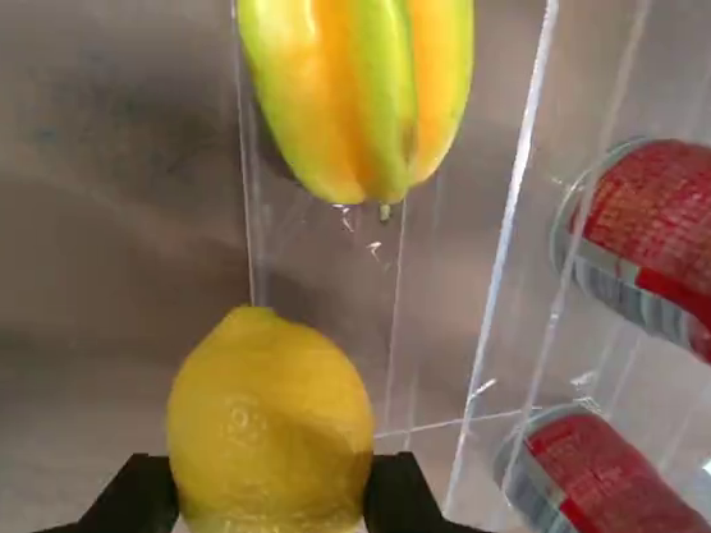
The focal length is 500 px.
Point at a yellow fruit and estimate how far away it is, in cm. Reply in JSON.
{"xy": [362, 79], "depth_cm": 13.7}
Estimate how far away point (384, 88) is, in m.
0.136
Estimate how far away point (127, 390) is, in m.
0.241
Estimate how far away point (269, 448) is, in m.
0.115
